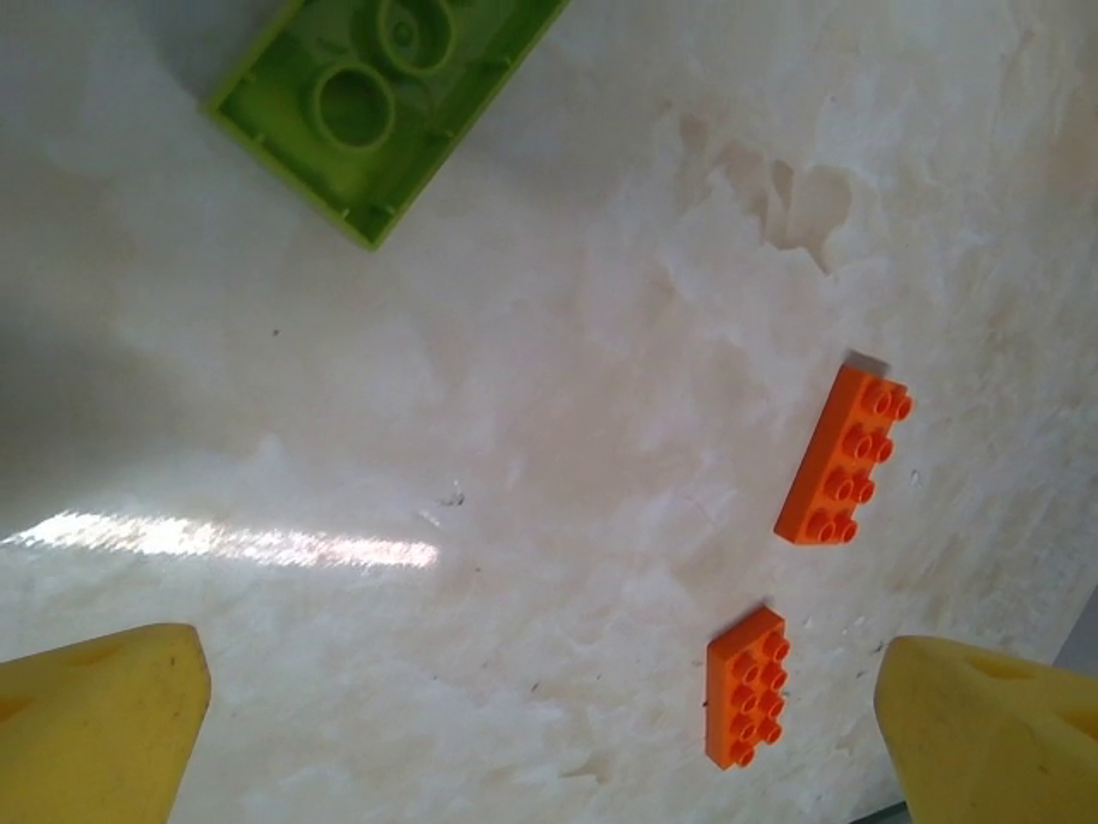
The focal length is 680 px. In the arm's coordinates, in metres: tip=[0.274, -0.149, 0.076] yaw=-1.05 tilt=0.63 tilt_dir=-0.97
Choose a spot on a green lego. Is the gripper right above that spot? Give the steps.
Green lego: at (378, 103)
Spot straight below the gripper: (364, 482)
Gap right in the picture ≈ 0.005 m
Gap up in the picture ≈ 0.072 m
Picture right, in the arm's axes = (cos(yaw), sin(yaw)) = (cos(-1.05), sin(-1.05)) = (0.498, -0.867)
Picture up, in the arm's axes = (-sin(yaw), cos(yaw)) = (0.867, 0.498)
Move = gap right · picture right + gap up · picture up = 0.005 · (0.498, -0.867) + 0.072 · (0.867, 0.498) = (0.065, 0.032) m
Goal = tip + move = (0.274, -0.149) + (0.065, 0.032) = (0.339, -0.117) m
Length of the move = √(0.065² + 0.032²) = 0.072 m
Lined up (within 0.02 m)? 0.072 ≥ 0.02, so no
